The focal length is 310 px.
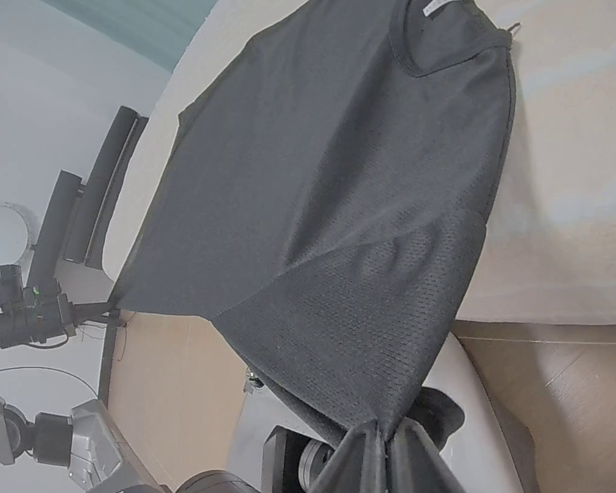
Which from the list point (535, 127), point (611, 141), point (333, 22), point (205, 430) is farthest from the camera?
point (205, 430)

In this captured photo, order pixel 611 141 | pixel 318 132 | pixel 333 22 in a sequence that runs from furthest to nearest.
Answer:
1. pixel 333 22
2. pixel 318 132
3. pixel 611 141

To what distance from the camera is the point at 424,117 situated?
0.179 metres

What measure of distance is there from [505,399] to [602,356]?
17.3cm

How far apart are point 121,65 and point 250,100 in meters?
2.607

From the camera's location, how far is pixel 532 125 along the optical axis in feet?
0.429

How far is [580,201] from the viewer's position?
0.112 metres

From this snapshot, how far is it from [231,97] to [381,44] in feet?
1.004

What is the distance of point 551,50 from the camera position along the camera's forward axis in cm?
12.9

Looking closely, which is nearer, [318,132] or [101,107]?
[318,132]

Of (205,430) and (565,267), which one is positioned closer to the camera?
(565,267)

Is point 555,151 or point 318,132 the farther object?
point 318,132

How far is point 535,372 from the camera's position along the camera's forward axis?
395mm

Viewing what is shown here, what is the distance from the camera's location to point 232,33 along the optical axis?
725mm

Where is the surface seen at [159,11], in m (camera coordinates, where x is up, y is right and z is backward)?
(1.598, -1.101, -1.861)

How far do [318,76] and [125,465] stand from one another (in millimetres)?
440

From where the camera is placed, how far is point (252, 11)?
0.679 m

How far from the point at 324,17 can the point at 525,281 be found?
0.370 meters

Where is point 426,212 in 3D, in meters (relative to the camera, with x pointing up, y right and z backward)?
(0.017, 0.058, -0.147)

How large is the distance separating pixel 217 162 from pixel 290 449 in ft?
1.394

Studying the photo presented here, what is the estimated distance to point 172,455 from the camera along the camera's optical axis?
1245 mm

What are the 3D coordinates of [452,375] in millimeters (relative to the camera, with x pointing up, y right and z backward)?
(-138, 149, -295)

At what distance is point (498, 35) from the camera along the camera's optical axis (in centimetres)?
15.3
